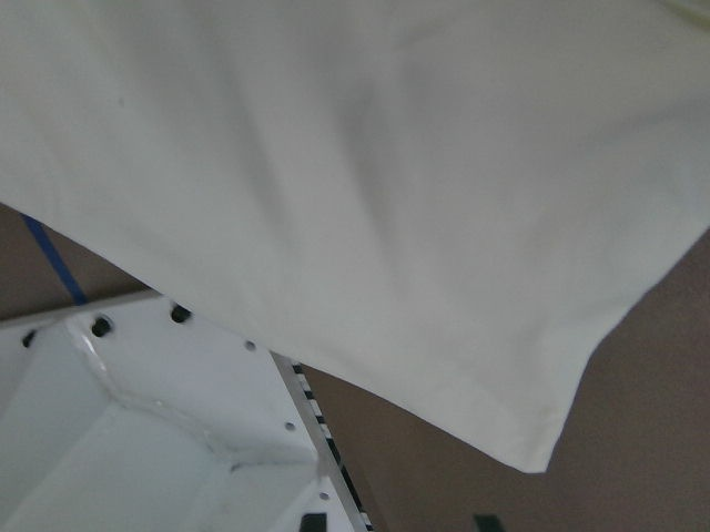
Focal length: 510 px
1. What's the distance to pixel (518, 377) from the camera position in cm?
26.3
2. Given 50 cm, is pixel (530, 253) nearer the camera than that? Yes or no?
yes
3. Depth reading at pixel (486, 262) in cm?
24.2
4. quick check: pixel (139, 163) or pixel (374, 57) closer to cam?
pixel (374, 57)
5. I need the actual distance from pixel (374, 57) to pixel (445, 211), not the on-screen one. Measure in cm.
7.5
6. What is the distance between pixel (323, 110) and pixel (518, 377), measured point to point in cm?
16.4
